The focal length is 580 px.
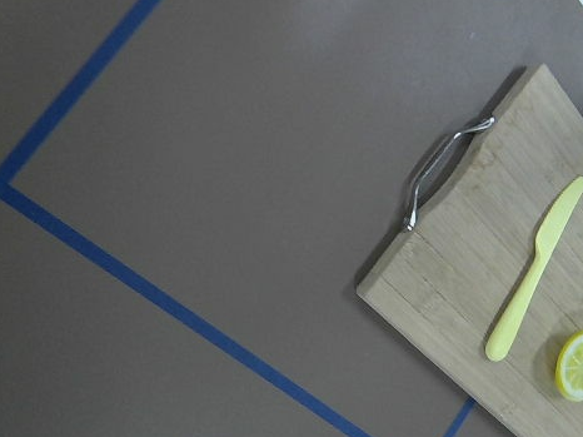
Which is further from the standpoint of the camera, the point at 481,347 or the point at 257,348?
the point at 481,347

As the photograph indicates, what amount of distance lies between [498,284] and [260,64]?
261 millimetres

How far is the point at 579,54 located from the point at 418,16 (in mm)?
161

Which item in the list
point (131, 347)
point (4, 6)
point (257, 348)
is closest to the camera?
point (4, 6)

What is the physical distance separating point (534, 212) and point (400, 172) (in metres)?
0.127

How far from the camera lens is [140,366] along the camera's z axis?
15.55 inches

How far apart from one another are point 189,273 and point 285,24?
182mm

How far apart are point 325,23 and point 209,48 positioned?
85 mm

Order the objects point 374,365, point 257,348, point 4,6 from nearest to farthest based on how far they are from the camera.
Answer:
point 4,6 → point 257,348 → point 374,365

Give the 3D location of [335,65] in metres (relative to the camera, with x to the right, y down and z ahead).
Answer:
(0.032, -0.109, 0.417)

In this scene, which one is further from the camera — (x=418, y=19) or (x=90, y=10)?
(x=418, y=19)

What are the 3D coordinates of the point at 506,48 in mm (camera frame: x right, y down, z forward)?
(172, -137, 465)

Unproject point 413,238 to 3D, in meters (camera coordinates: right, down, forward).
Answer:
(0.093, 0.015, 0.440)

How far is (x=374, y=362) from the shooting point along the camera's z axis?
1.506ft

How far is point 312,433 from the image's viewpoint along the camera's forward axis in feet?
1.468

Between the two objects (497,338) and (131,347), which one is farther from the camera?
(497,338)

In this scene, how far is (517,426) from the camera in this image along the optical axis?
503 millimetres

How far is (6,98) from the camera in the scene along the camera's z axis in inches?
13.73

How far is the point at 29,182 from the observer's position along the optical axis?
35.8 centimetres

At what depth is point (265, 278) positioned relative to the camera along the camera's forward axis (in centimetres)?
41.8

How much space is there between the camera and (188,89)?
1.258ft

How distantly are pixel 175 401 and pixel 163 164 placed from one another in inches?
6.47

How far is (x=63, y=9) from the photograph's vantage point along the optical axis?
35.3 centimetres
